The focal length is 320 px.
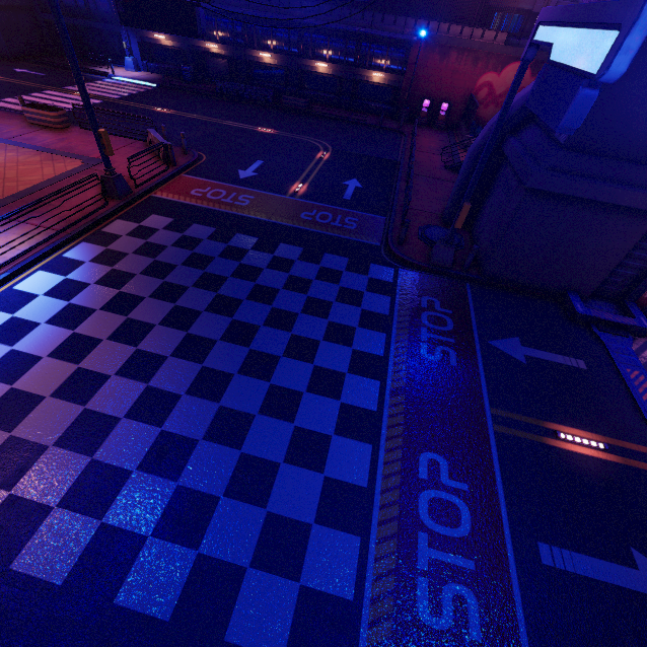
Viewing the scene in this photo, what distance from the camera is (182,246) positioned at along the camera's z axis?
11932 millimetres

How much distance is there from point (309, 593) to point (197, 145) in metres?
22.0

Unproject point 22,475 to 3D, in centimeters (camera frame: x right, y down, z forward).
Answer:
(-567, 286, 612)

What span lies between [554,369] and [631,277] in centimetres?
543

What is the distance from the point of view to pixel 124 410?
7.25m

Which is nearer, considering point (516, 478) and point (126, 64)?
point (516, 478)

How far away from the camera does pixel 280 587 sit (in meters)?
5.38

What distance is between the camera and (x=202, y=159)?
1804 centimetres

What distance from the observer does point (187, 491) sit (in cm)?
624

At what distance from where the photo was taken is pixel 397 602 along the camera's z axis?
5.41 m

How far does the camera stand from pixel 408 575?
5693 mm

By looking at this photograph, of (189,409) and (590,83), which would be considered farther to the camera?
(189,409)

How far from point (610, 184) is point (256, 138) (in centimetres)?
1963

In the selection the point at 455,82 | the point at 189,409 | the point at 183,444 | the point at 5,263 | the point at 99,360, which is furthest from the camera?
the point at 455,82

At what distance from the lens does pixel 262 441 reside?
7097mm

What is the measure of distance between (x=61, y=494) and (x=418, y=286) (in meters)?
11.1

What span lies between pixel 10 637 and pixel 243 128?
2593cm

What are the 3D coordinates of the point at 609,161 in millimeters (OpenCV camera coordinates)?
(8347, -4708, 9454)

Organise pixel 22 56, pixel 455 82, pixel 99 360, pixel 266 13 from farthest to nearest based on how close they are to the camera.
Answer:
1. pixel 22 56
2. pixel 455 82
3. pixel 266 13
4. pixel 99 360

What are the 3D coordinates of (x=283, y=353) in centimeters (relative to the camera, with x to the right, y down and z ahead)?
(-110, 83, 891)

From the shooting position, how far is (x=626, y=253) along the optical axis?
35.1 feet

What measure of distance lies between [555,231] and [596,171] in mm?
1902

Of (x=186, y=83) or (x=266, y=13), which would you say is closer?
(x=266, y=13)
